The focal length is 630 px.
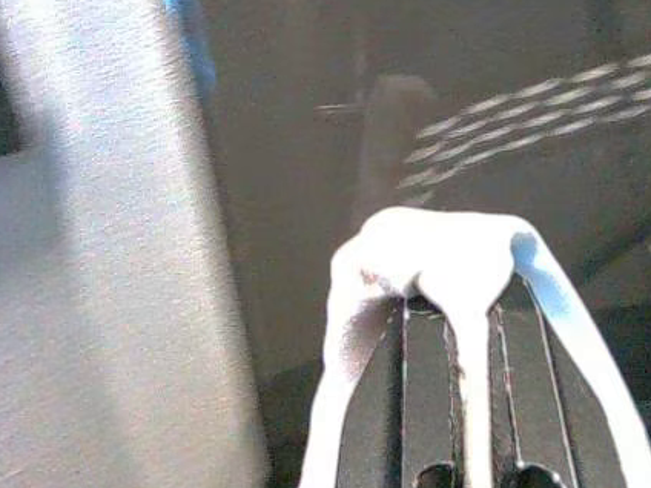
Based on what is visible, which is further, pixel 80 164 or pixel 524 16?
pixel 80 164

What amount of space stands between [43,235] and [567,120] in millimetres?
324

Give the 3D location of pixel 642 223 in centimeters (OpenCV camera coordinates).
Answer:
(14.5, -0.9, 27.4)

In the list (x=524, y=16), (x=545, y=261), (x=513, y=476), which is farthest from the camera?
(x=524, y=16)

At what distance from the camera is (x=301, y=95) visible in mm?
278

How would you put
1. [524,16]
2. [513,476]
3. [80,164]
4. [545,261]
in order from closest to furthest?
[513,476], [545,261], [524,16], [80,164]

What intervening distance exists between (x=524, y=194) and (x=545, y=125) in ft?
0.11

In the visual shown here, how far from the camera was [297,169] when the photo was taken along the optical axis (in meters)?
0.29

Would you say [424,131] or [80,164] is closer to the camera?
[424,131]

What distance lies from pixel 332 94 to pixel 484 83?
67 millimetres

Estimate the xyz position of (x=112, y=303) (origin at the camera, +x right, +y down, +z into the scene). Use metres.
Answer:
(-0.147, 0.040, 0.455)

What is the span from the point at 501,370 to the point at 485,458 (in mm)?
10

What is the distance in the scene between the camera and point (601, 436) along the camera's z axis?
0.07m

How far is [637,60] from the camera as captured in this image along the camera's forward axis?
249 mm

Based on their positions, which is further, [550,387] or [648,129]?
[648,129]

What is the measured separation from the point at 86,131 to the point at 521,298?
0.38 m

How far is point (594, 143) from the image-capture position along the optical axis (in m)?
0.27

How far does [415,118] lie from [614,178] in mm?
94

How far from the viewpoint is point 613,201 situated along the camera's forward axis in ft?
0.90

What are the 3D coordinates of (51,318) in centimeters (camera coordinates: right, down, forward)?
(-17.5, 4.7, 42.2)

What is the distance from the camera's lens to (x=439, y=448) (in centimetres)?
7.0

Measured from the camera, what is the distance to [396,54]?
0.876 ft

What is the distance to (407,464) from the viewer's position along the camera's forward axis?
7.0 cm
